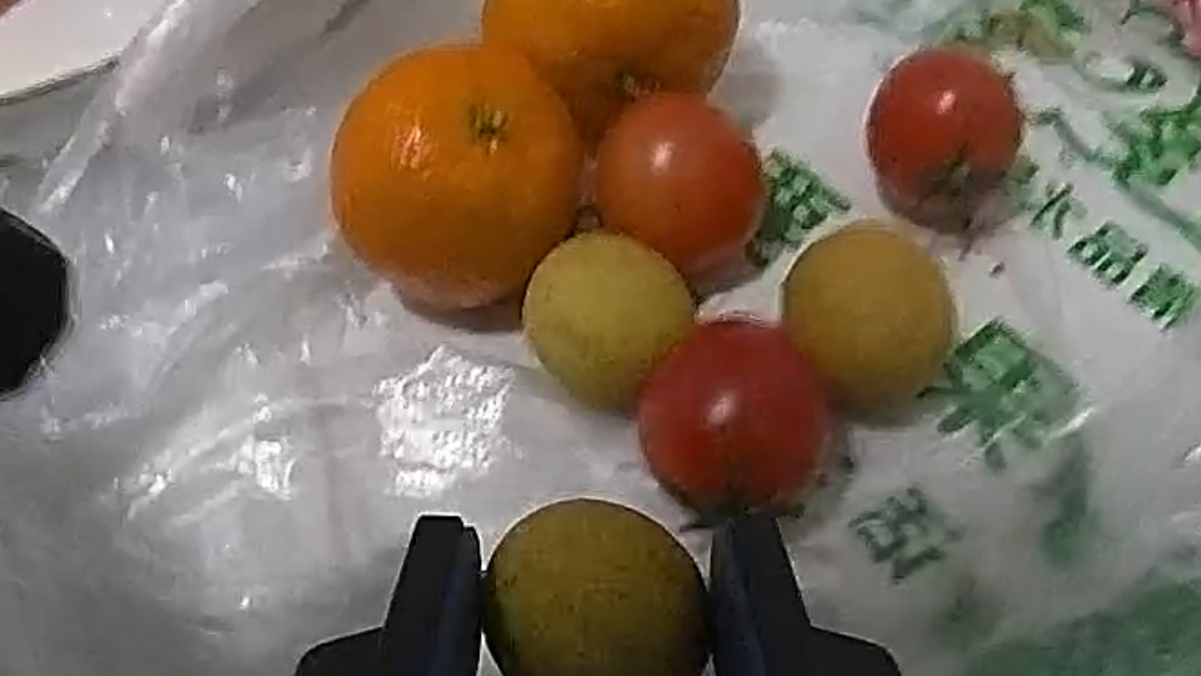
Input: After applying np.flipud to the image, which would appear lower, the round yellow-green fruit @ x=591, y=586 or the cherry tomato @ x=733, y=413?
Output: the cherry tomato
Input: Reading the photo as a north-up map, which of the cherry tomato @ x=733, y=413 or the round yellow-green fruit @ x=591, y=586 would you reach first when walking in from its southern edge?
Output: the round yellow-green fruit
